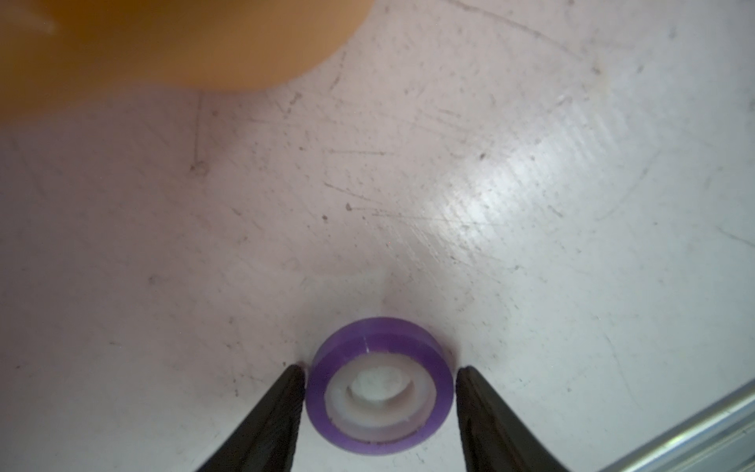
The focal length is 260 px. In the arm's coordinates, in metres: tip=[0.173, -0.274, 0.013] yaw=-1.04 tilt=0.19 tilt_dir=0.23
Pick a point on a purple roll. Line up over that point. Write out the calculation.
Purple roll: pixel (381, 379)
Where the gripper would land: (377, 374)
Gap right in the picture: about 0.002 m
Gap up in the picture: about -0.003 m
Picture right, in the arm's axes = (cos(yaw), sin(yaw)) = (cos(-1.04), sin(-1.04)) = (0.506, -0.862)
Picture up, in the arm's axes = (-sin(yaw), cos(yaw)) = (0.862, 0.506)
Move = gap right * picture right + gap up * picture up = 0.002 * (0.506, -0.862) + (-0.003) * (0.862, 0.506) = (-0.002, -0.003) m
Goal = tip + move = (0.173, -0.274) + (-0.002, -0.003) = (0.171, -0.277) m
Distance to move = sqrt((-0.002)^2 + (-0.003)^2) = 0.004 m
Lined up before moving (within 0.02 m)? 0.004 < 0.02, so yes
